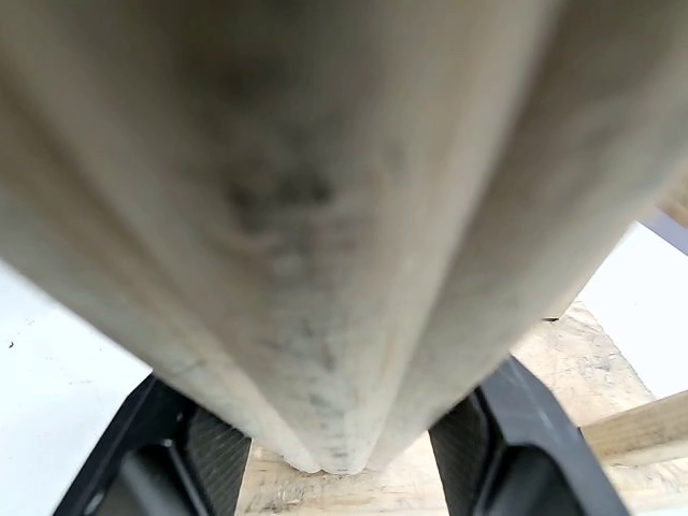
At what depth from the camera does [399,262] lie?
0.140 ft

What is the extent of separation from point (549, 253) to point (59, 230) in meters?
0.062

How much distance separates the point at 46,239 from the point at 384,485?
0.137 m

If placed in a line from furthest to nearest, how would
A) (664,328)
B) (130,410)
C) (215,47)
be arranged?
(664,328) → (130,410) → (215,47)

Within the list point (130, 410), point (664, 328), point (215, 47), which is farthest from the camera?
point (664, 328)

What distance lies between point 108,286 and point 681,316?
0.359 m

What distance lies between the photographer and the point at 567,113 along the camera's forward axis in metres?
0.034

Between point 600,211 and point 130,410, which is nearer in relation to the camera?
point 600,211

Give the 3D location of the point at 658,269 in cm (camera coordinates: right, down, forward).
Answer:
(28.3, -0.8, 28.9)

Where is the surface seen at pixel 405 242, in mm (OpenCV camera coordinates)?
(8, -4, 41)

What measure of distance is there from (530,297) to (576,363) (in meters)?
0.210

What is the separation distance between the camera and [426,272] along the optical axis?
4.4cm

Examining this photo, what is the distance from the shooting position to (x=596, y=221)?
0.136ft

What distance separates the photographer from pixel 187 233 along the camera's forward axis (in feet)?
0.133

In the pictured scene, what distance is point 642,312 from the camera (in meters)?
0.248

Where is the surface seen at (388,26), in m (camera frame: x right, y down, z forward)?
(0.004, -0.023, 0.030)

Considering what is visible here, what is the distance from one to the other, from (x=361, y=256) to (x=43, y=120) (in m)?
0.037

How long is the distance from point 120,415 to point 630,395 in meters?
0.260

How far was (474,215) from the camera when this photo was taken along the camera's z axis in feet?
0.131

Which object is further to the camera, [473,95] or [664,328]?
[664,328]

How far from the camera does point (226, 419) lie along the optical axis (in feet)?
0.224

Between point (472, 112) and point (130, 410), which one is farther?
point (130, 410)

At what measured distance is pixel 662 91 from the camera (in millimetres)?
33
